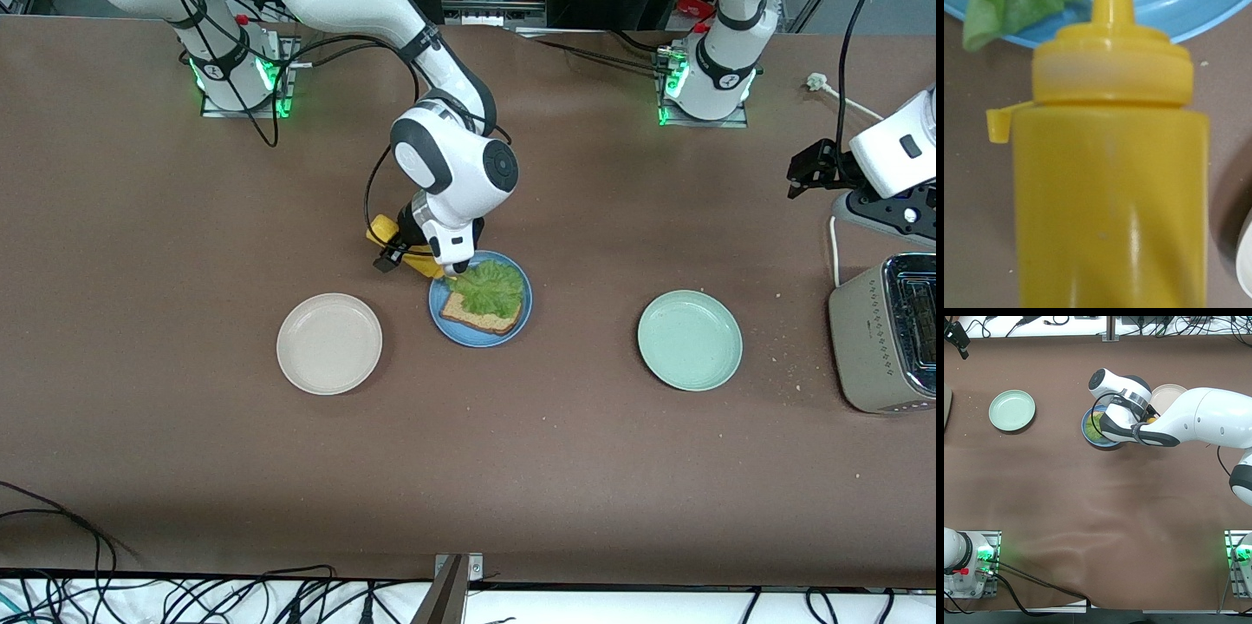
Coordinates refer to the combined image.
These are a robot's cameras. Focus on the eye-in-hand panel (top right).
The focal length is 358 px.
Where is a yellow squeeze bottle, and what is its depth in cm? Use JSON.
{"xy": [1108, 251], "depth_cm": 7.1}
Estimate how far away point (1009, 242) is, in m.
0.244
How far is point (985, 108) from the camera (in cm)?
18.2
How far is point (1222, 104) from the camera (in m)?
0.205
